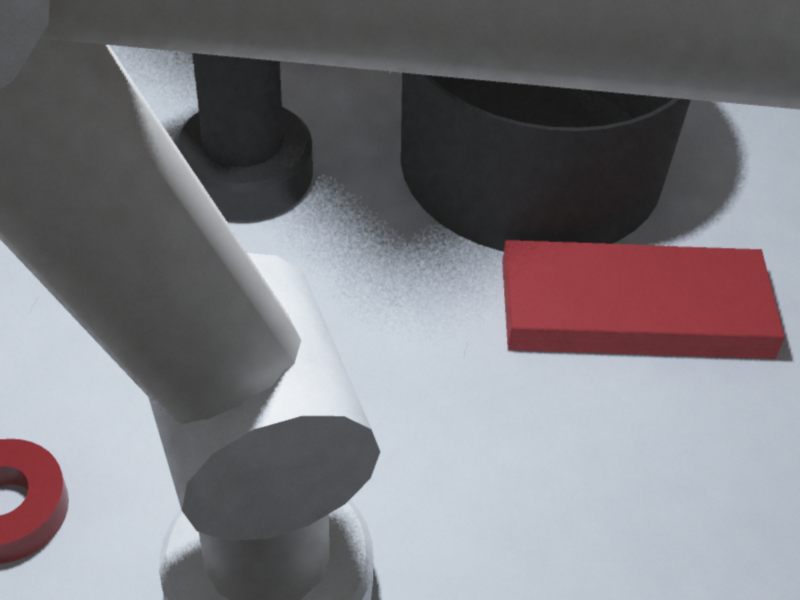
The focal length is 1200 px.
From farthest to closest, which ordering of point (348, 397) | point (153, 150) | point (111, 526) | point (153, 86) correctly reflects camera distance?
point (153, 86), point (111, 526), point (348, 397), point (153, 150)

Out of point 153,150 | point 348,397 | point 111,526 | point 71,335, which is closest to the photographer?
point 153,150

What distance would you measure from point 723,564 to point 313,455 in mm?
293

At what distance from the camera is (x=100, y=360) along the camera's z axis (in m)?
0.74

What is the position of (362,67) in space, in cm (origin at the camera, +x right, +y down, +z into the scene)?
(-1.1, -7.0, 35.8)

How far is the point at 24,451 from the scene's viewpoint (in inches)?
26.59

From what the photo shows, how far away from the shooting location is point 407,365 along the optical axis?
2.463 feet

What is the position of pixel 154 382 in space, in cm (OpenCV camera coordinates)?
(-9.2, 3.1, 44.9)

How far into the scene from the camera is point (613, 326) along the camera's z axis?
0.75 meters

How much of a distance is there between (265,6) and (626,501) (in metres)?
0.45

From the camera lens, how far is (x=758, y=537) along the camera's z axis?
67.9 centimetres

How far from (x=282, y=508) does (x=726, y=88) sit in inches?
9.89

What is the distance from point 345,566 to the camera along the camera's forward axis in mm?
618

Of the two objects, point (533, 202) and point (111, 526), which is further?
point (533, 202)

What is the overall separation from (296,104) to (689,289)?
1.095ft

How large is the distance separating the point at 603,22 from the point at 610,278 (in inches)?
17.07

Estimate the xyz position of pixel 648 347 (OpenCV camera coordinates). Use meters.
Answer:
(0.157, 0.030, 0.757)

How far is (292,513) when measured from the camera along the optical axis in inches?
20.19

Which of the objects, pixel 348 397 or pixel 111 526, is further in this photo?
pixel 111 526

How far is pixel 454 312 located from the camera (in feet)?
2.56

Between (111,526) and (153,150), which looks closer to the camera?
(153,150)

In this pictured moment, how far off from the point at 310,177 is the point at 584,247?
0.656ft

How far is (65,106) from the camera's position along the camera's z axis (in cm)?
34.2
